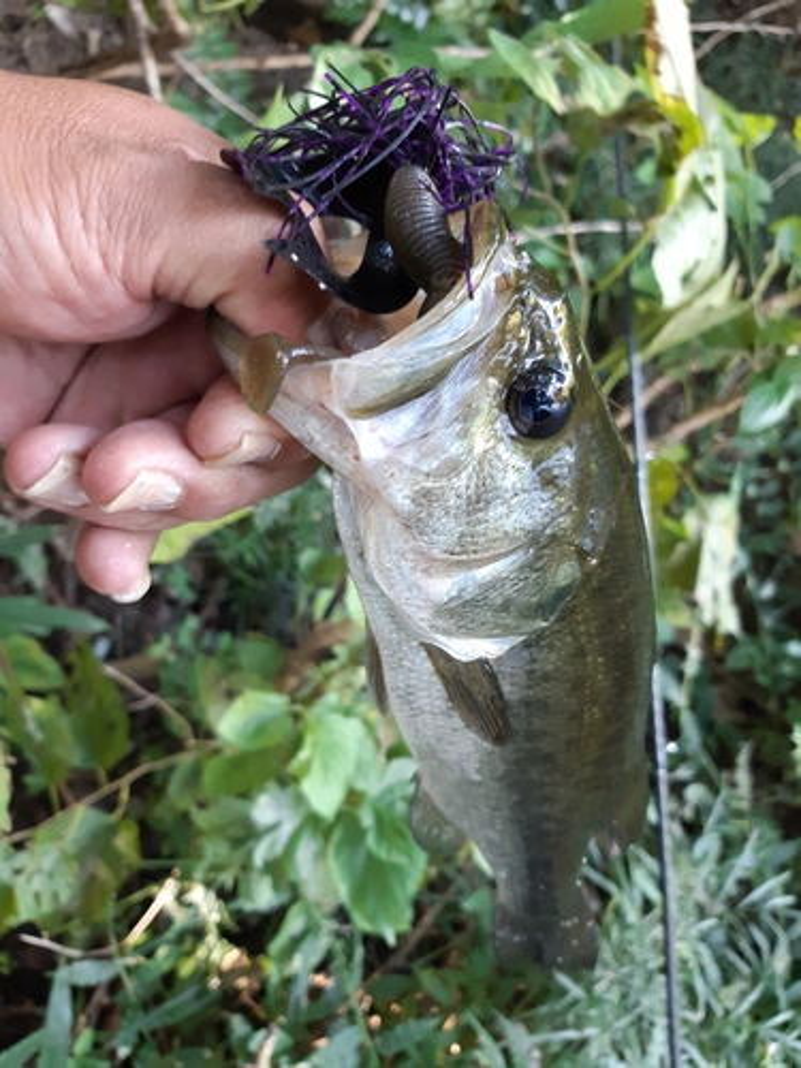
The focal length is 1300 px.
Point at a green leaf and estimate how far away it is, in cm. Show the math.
Pixel: (95, 712)
Opposite edges: (82, 644), (107, 770)
Apparent size = sqrt((107 - 82)**2 + (770 - 644)**2) = 128 px
Real size ~ 4.2 cm
Distance = focal length * real size / apparent size = 1300 * 4.2 / 128 = 42.7 cm
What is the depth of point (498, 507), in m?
0.251
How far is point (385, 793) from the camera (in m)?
0.418
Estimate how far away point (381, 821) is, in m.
0.412
